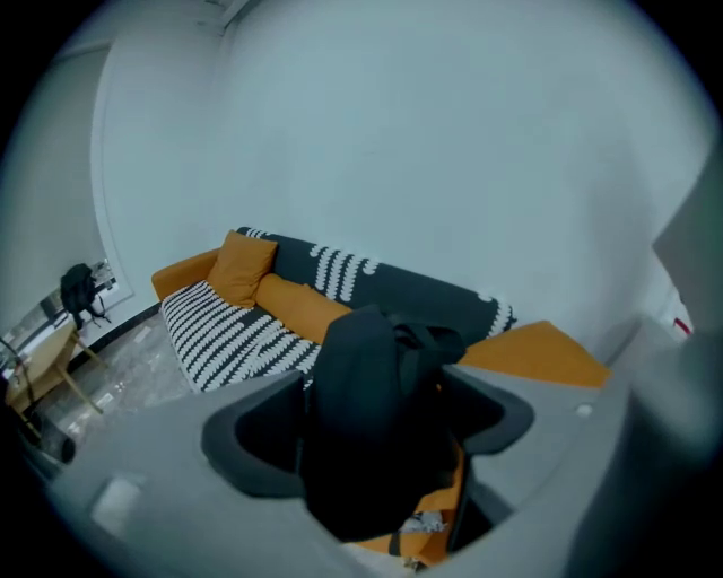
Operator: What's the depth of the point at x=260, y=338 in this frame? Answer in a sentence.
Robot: The point at x=260, y=338 sits 589 mm from the camera.
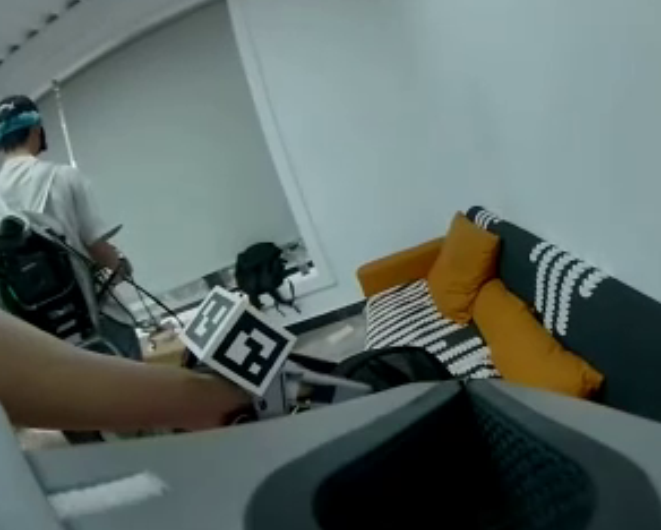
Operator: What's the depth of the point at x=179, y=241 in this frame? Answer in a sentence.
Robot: The point at x=179, y=241 sits 2749 mm from the camera.
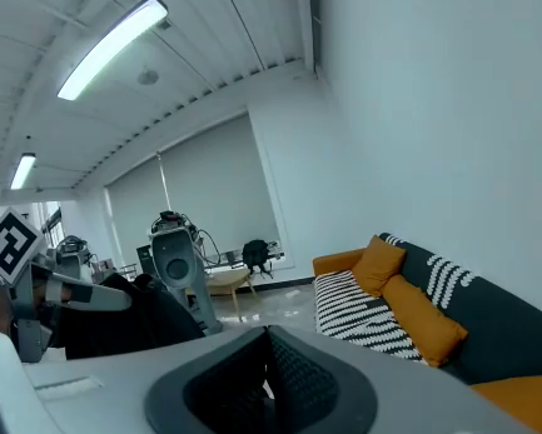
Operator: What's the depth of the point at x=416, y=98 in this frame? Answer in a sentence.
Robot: The point at x=416, y=98 sits 674 mm from the camera.
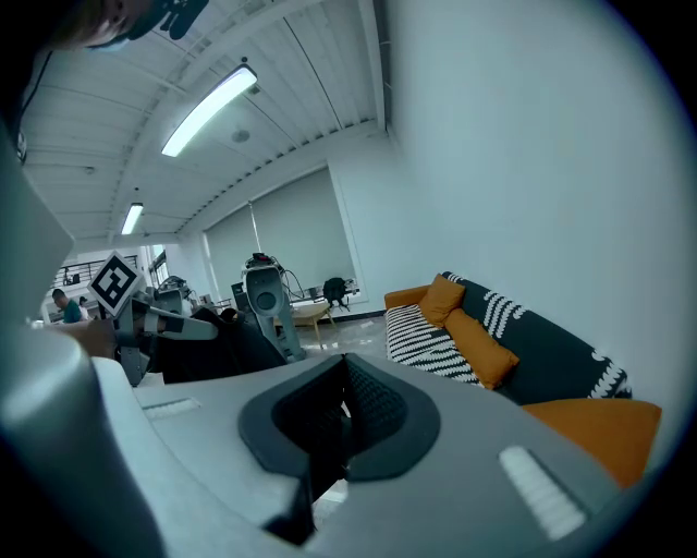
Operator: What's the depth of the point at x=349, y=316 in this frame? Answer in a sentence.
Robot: The point at x=349, y=316 sits 2549 mm from the camera.
